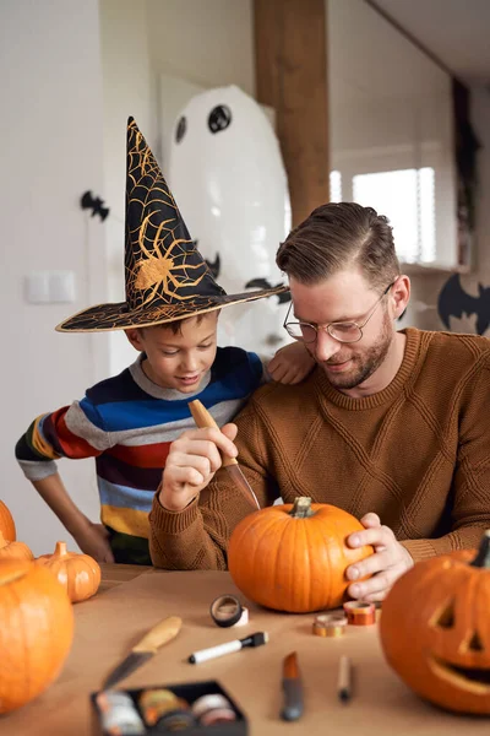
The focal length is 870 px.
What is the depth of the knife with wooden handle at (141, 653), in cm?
94.8
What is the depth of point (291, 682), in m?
0.782
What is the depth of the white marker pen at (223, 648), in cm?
93.4
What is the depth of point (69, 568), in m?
1.200
